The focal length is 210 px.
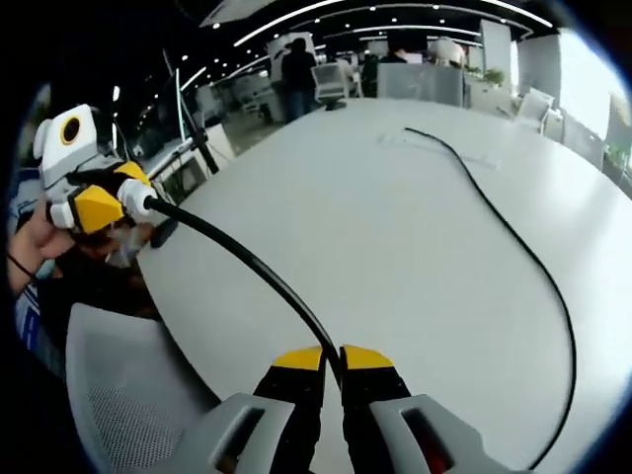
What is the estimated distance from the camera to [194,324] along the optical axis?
238mm

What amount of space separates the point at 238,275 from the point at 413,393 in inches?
10.32

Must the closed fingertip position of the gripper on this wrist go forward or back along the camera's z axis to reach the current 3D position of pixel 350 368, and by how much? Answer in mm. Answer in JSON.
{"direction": "back", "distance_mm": 48}

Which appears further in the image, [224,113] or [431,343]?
[224,113]

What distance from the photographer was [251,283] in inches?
10.41

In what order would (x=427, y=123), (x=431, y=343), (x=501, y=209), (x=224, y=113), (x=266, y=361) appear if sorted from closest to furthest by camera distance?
(x=431, y=343)
(x=266, y=361)
(x=501, y=209)
(x=427, y=123)
(x=224, y=113)

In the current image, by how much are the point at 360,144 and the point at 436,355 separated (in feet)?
1.569

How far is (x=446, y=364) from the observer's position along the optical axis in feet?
0.485

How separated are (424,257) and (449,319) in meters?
0.084

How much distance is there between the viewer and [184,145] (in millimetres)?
458

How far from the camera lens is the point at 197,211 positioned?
17.42 inches

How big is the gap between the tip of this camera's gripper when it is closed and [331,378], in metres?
0.077

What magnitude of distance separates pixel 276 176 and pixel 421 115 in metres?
0.575

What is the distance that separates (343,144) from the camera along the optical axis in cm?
49.6

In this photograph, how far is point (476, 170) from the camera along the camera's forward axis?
1.067ft

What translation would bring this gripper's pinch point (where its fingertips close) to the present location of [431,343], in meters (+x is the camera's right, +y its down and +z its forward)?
(0.098, 0.033, 0.041)

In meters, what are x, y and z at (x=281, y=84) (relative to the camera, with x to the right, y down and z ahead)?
(-0.652, -2.408, 2.401)

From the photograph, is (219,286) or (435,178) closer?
(219,286)

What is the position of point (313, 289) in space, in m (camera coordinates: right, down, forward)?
(-0.014, 0.052, 0.239)

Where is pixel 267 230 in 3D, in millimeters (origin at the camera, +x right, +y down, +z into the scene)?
(-94, -23, 329)

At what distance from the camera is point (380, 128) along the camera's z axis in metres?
0.533

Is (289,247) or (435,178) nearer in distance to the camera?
(289,247)

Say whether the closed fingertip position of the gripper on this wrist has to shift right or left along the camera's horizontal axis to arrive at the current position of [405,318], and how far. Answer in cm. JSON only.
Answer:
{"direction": "right", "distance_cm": 7.7}

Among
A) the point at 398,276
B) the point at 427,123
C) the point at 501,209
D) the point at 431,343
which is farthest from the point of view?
the point at 427,123

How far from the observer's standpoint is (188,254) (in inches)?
13.49

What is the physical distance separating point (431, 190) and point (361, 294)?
219mm

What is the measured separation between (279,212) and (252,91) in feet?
15.568
